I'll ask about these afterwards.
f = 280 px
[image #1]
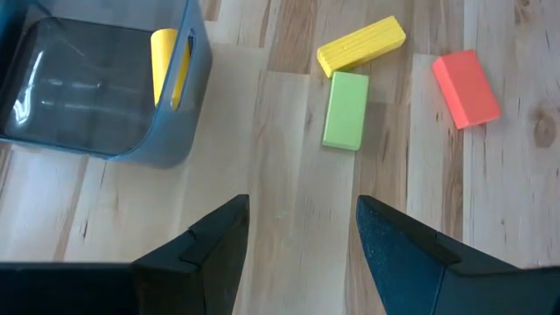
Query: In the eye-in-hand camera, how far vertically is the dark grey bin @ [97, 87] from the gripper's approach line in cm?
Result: 3.1 centimeters up
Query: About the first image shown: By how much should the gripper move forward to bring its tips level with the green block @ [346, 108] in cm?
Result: approx. 12.9 centimeters
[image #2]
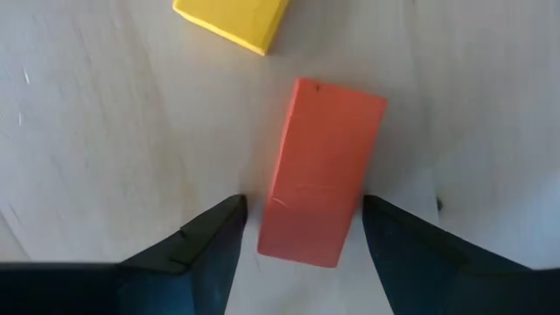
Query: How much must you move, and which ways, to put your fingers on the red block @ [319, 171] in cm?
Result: 0.2 centimeters right; 2.1 centimeters up; 1.3 centimeters back
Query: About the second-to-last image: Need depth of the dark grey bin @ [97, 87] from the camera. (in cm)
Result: approx. 24.8 centimeters
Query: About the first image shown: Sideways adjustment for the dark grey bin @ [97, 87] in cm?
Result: 17.4 centimeters left
